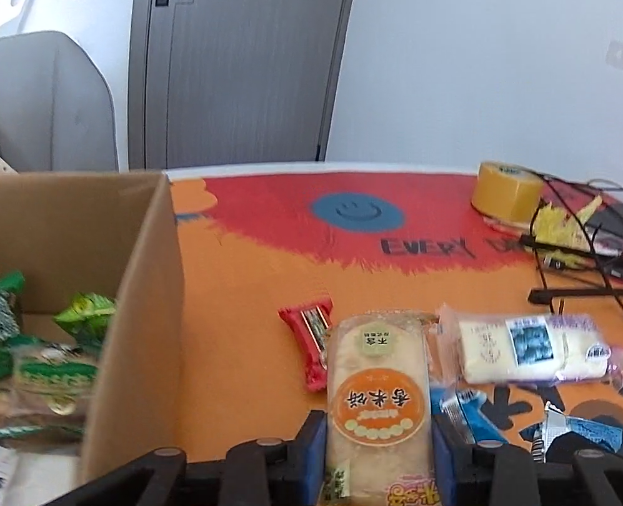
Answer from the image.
Prompt: Please tell me the depth of the open cardboard box @ <136, 295> as seen from the camera. Round it.
Response: roughly 16 cm

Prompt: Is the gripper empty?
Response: No, it's holding a packet.

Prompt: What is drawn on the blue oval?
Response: A smiley face.

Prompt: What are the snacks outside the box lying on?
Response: A colourful, mostly orange tabletop.

